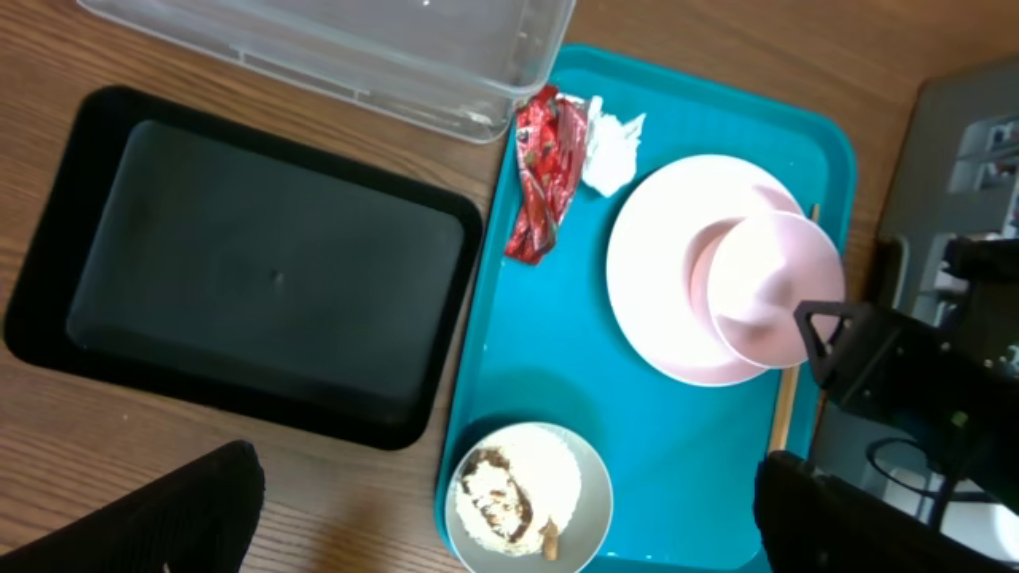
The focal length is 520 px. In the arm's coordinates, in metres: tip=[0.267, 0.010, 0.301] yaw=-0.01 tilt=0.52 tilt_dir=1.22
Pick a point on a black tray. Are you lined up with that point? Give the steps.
Black tray: pixel (245, 271)
Where the gripper would land: (434, 341)
Error right in the image: about -0.138 m
Error up in the image: about 0.052 m
Image right, in the arm's axes = (cos(yaw), sin(yaw)) = (cos(-0.01), sin(-0.01)) = (1.000, -0.010)
Image up, in the arm's axes = (-sin(yaw), cos(yaw)) = (0.010, 1.000)
Move = error right * image right + error up * image up = -0.138 * (1.000, -0.010) + 0.052 * (0.010, 1.000) = (-0.137, 0.053) m
Goal = tip + move = (0.267, 0.010) + (-0.137, 0.053) = (0.130, 0.063) m
Distance to move = sqrt((-0.137)^2 + 0.053^2) = 0.147 m
Lined up (within 0.02 m)? 0.147 >= 0.02, so no
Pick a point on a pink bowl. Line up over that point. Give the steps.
Pink bowl: pixel (776, 265)
Where the gripper would land: (434, 341)
Error right in the image: about 0.283 m
Error up in the image: about 0.065 m
Image right, in the arm's axes = (cos(yaw), sin(yaw)) = (cos(-0.01), sin(-0.01)) = (1.000, -0.010)
Image up, in the arm's axes = (-sin(yaw), cos(yaw)) = (0.010, 1.000)
Move = error right * image right + error up * image up = 0.283 * (1.000, -0.010) + 0.065 * (0.010, 1.000) = (0.284, 0.062) m
Goal = tip + move = (0.267, 0.010) + (0.284, 0.062) = (0.551, 0.072) m
Distance to move = sqrt(0.284^2 + 0.062^2) = 0.291 m
Lined up to begin with (within 0.02 m)? 0.291 >= 0.02, so no
